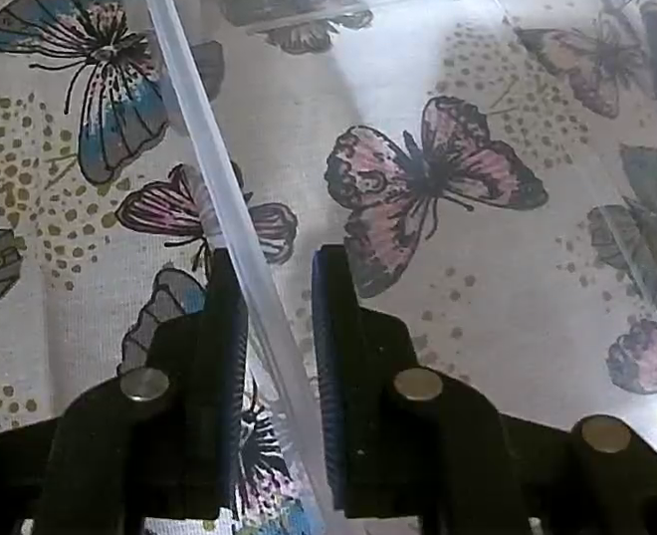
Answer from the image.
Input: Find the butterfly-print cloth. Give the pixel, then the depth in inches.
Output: (42, 88), 7.5 inches
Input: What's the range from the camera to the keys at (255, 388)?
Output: can't see any keys
